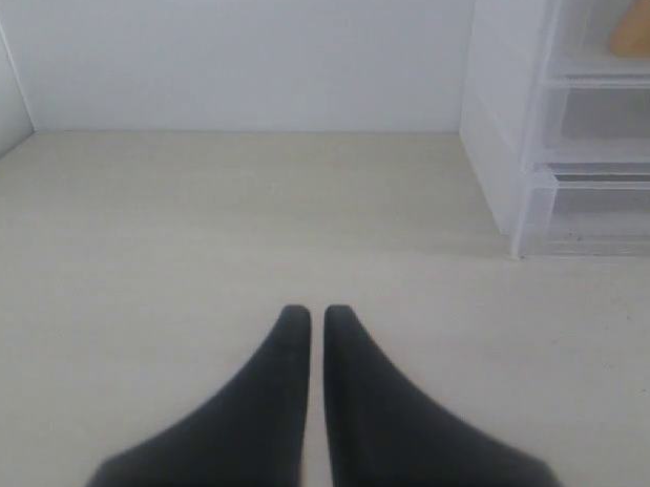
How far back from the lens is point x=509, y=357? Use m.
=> I'd say 0.358 m.
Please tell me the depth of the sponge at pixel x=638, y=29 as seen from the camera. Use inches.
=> 15.0 in.
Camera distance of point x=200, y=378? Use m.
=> Estimated at 0.349 m.
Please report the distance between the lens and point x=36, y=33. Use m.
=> About 0.635 m from the camera.
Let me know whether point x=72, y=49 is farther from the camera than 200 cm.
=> no
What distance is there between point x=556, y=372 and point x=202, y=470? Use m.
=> Close to 0.340 m.
